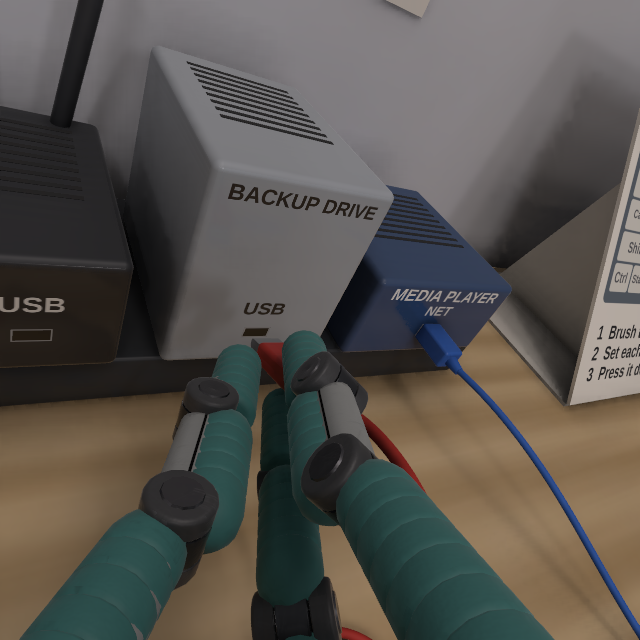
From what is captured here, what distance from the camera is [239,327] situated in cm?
24.2

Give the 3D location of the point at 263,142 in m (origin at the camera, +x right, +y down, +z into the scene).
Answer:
(-0.024, -0.077, 0.207)

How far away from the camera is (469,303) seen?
1.041 feet

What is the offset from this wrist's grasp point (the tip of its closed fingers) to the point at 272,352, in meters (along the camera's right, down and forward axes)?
(-0.003, -0.011, 0.017)

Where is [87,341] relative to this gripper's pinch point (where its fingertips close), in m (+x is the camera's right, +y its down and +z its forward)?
(-0.086, -0.014, 0.044)

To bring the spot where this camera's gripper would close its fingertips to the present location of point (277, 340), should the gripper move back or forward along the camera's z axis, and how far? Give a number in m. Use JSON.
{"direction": "forward", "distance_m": 0.036}

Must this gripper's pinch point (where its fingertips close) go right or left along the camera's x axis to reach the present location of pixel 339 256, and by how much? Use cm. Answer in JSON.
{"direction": "right", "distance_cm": 2.5}

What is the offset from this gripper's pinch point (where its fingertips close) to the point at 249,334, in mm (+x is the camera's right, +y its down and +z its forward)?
(-21, -16, 84)

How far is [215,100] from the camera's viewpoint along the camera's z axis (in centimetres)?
22.2

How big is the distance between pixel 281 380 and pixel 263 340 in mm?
28

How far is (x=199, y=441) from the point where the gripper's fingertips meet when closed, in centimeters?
5.3

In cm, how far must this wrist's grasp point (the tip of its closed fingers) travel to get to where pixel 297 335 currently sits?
1.9

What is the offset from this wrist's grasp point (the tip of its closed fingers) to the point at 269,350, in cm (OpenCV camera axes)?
(-0.4, -1.2, 1.9)

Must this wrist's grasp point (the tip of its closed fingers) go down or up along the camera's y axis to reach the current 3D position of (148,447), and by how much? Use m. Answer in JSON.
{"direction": "down", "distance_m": 0.039}

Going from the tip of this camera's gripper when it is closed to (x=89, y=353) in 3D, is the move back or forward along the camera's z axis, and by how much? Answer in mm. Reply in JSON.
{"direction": "forward", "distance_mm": 49}

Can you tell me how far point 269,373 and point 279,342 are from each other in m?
0.02

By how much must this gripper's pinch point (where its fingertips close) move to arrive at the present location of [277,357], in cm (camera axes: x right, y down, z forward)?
(-0.1, -0.9, 1.4)

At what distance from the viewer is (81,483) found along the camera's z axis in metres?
0.21

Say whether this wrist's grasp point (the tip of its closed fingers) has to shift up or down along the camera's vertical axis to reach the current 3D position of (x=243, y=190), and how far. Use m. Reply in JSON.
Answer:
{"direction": "up", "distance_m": 0.074}
